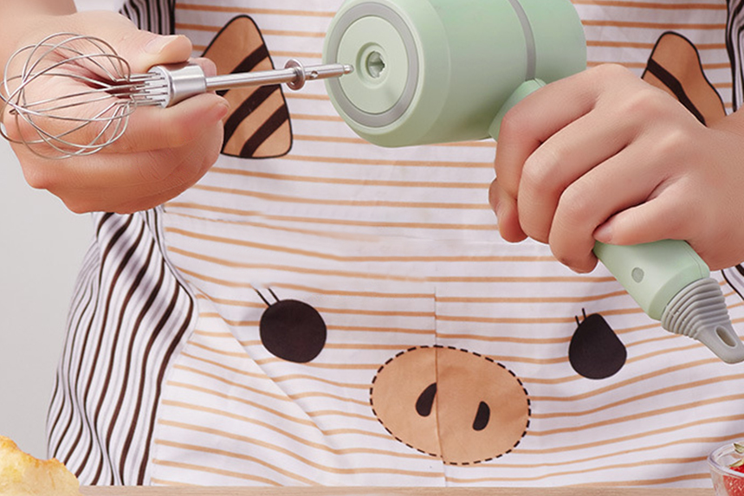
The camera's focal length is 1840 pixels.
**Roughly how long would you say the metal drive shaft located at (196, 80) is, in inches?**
4.2 inches

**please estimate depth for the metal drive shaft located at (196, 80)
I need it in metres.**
0.874 metres

